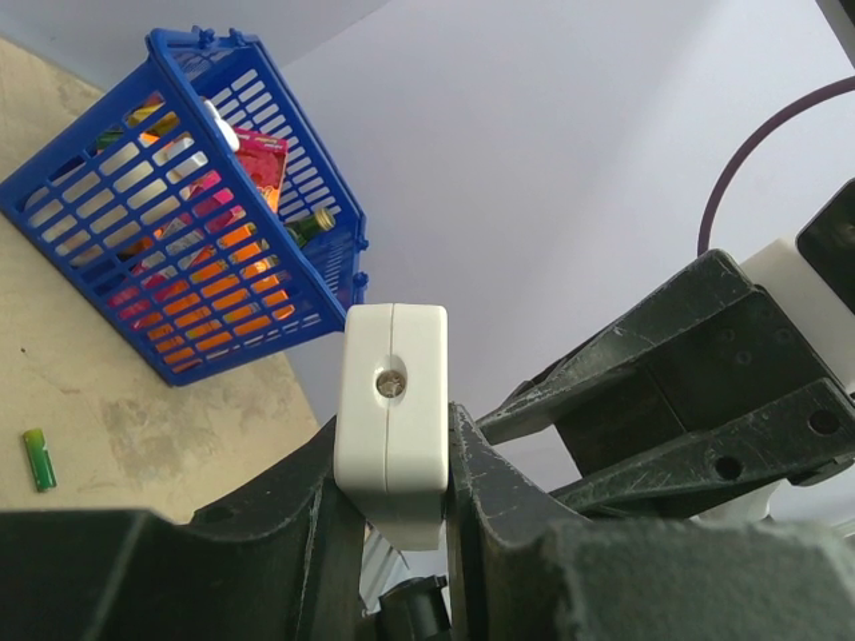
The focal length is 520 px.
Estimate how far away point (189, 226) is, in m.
0.436
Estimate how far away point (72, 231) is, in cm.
43.3
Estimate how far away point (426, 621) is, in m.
0.508
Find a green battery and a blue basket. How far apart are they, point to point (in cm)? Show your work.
Green battery: at (34, 437), depth ≈ 35.8 cm
Blue basket: at (114, 217), depth ≈ 43.3 cm
Difference in the image plane ≈ 16.9 cm
Depth difference = 43.3 − 35.8 = 7.5 cm
Straight-line distance = √(difference in the image plane² + depth difference²) = √(16.9² + 7.5²) = 18.5 cm
